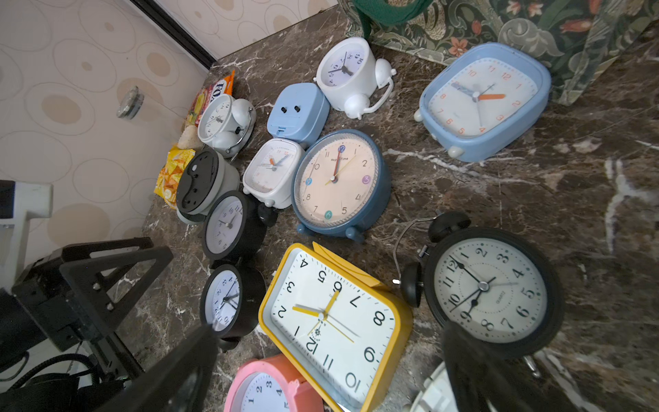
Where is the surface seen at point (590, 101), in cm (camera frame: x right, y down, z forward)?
(22.9, -8.4, 20.0)

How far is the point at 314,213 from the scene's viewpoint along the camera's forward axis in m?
0.280

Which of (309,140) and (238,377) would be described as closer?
(238,377)

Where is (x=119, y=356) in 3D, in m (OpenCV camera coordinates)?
(-0.406, 0.277, 0.447)

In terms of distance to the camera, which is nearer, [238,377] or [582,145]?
[582,145]

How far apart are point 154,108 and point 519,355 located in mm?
641

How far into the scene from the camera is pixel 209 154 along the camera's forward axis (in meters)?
0.429

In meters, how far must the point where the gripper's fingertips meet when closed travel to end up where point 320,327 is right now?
0.152

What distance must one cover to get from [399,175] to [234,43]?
0.670m

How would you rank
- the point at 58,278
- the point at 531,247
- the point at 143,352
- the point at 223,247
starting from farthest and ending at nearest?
the point at 143,352 → the point at 223,247 → the point at 58,278 → the point at 531,247

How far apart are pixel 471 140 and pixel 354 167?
11.8 centimetres

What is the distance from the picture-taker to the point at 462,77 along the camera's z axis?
234 millimetres

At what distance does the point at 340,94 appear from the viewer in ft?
1.066

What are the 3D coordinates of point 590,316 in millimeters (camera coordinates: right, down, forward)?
(185, 74, 162)

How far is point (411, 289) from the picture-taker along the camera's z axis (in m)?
0.189

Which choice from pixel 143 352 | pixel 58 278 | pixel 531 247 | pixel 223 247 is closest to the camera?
pixel 531 247

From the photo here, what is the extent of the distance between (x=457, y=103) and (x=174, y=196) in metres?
0.560

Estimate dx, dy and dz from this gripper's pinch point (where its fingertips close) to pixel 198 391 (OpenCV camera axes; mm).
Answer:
(-48, 13, -11)

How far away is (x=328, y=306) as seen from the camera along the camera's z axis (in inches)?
9.14

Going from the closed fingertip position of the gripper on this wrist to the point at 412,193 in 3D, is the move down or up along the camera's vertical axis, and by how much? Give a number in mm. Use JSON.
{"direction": "up", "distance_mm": 62}

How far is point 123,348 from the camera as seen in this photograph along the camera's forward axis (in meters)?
0.459

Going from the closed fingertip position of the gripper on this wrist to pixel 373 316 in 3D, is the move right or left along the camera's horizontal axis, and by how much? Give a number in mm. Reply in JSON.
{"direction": "right", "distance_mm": 41}

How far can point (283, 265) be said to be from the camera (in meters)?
0.267

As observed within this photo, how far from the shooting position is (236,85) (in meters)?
0.573

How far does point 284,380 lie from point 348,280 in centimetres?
11.0

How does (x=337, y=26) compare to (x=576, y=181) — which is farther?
(x=337, y=26)

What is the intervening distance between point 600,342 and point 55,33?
949 millimetres
